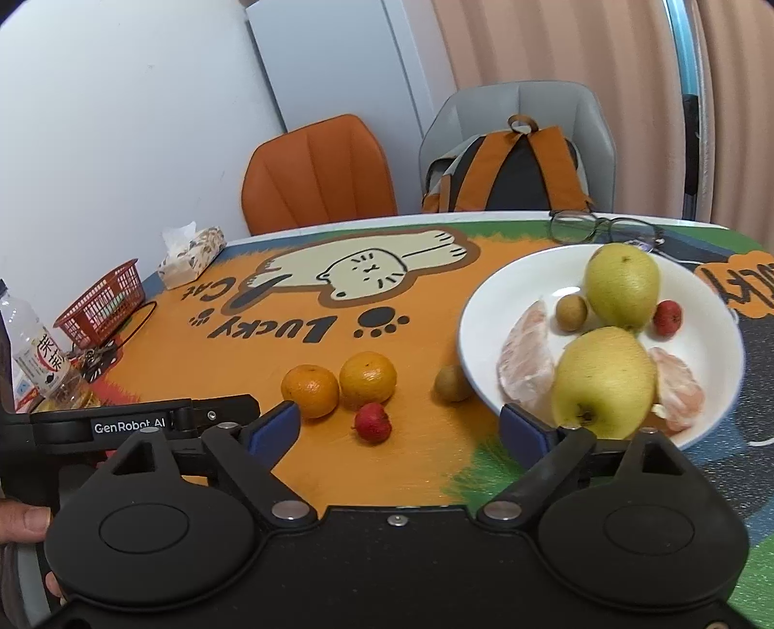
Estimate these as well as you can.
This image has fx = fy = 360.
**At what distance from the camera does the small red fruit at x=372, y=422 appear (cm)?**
~22.4 centimetres.

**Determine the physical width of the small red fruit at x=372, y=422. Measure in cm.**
~2.3 centimetres.

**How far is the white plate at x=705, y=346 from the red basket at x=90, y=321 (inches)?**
~31.8 inches.

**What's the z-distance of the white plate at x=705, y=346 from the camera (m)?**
~0.183 metres.

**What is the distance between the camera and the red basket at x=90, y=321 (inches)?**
~18.2 inches.

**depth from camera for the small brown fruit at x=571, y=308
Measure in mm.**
~245 millimetres.

